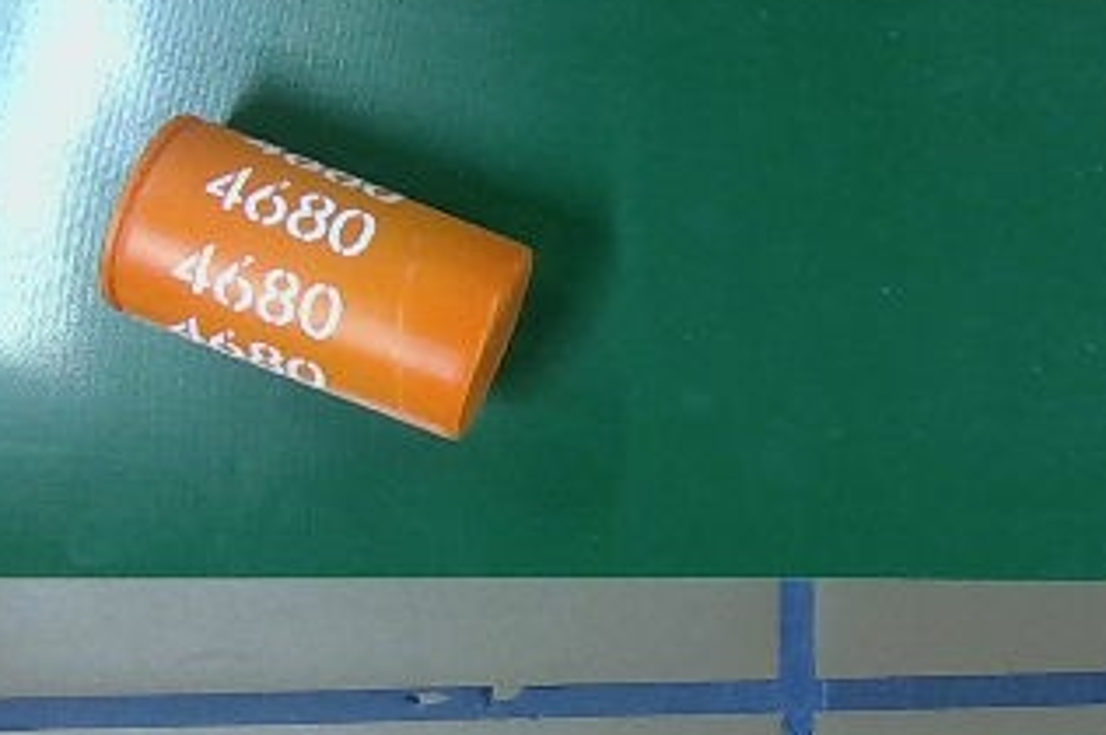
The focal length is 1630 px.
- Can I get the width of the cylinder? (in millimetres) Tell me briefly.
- Looks like 46 millimetres.
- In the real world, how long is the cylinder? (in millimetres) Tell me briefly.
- Looks like 87 millimetres.
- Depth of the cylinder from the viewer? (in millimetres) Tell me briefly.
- About 345 millimetres.
